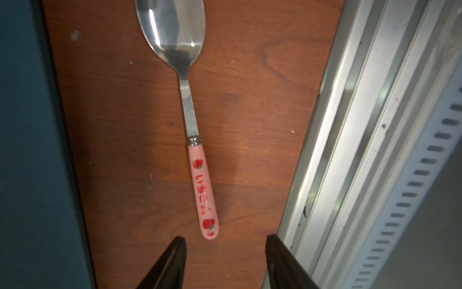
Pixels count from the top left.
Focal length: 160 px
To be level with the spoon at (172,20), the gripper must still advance 5 centimetres.
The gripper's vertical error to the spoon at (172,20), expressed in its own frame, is 11 centimetres up.
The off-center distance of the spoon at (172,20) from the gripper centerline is 3 centimetres to the left.
